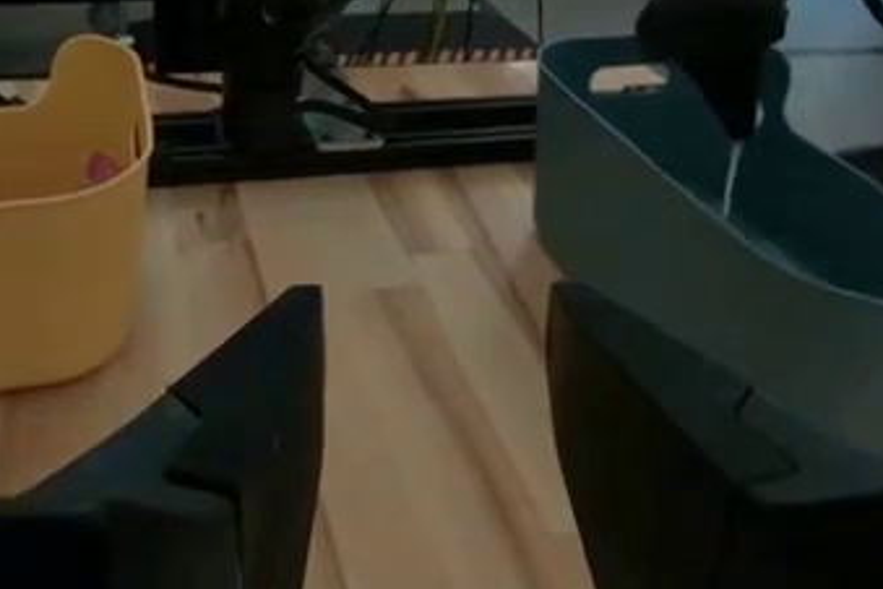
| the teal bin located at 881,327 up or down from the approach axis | down |
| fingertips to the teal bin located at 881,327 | 306 mm |
